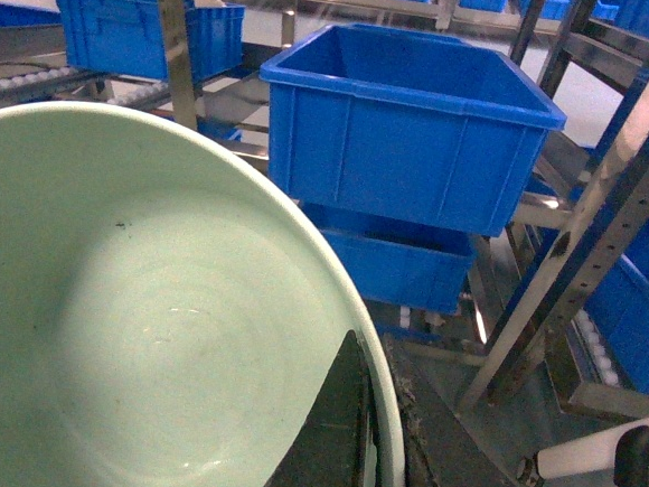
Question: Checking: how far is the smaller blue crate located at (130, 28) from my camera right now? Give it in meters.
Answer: 0.98 m

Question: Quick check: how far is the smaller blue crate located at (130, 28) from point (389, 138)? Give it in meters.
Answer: 0.75 m

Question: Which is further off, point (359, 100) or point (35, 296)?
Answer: Point (359, 100)

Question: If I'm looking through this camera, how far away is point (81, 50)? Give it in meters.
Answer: 1.02 m

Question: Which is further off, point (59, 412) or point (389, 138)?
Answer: Point (389, 138)

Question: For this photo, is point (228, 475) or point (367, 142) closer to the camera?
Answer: Point (228, 475)

